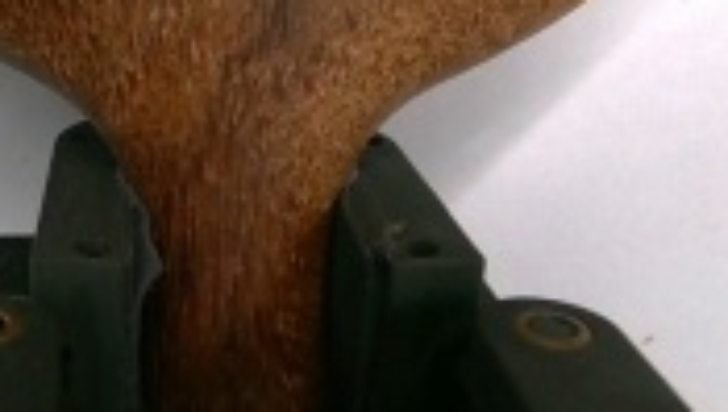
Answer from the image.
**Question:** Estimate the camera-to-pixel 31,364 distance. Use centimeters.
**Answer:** 6.5 centimeters

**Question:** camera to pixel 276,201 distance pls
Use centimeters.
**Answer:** 7.6 centimeters

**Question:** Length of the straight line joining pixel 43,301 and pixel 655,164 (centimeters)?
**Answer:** 8.5 centimeters

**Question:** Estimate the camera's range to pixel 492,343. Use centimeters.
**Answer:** 7.5 centimeters

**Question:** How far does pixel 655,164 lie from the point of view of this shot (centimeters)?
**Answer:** 12.7 centimeters

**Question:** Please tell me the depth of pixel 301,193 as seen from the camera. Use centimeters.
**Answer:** 7.7 centimeters

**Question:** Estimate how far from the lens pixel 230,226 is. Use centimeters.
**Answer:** 7.6 centimeters

